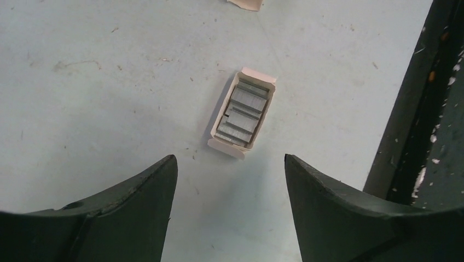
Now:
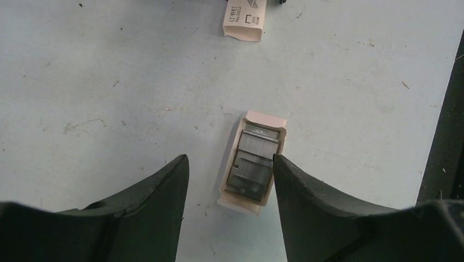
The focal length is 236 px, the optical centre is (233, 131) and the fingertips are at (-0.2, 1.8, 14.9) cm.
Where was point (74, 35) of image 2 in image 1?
out of view
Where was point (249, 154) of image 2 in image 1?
[240, 105]
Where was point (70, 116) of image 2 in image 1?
[63, 54]
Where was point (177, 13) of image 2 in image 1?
out of view
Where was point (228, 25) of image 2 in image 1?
out of view
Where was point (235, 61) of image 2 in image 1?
[233, 25]
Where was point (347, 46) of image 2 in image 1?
[332, 27]
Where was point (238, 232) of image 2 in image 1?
[223, 173]
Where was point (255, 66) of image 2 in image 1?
[251, 32]
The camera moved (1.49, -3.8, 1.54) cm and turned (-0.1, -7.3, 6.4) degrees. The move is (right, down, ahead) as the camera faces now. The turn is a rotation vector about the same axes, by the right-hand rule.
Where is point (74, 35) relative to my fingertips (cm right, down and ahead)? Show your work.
Match in image 1: out of view, so can't triangulate
Depth ≈ 22.1 cm
Right of the camera ≈ -15.0 cm
Down from the camera ≈ -9.2 cm
From the fingertips = (right, down, depth) - fingertips = (-15.0, -9.2, 22.1) - (-0.2, 1.8, 14.9) = (-14.8, -11.0, 7.2) cm
Would closing now pinch that exact spot? no
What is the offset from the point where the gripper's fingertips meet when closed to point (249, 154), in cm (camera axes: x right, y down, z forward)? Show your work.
Match in image 1: (240, 105)
Lens distortion: small
Without the rotation = (240, 105) rotated by (0.1, 7.3, -6.4) degrees = (267, 102)
Disparity in y = 102 - 154 = -52 px
Pixels from centre = 102 - 131 = -29 px
Depth = (focal length * move down - pixels from centre * move ahead) / disparity = (236 * (-3.8) - (-29) * 1.54) / (-52) = (-896.8 - (-44.66)) / (-52) = -852.14 / (-52) = 16.4 cm
Right of the camera = (x - centre x) * depth / focal length = (249 - 233) * 16.4 / 236 = 1.1 cm
Down from the camera = (y - centre y) * depth / focal length = (154 - 131) * 16.4 / 236 = 1.6 cm
From the fingertips = (right, down, depth) - fingertips = (1.1, 1.6, 16.4) - (-0.2, 1.8, 14.9) = (1.3, -0.2, 1.5) cm
Would closing now pinch that exact spot? maybe
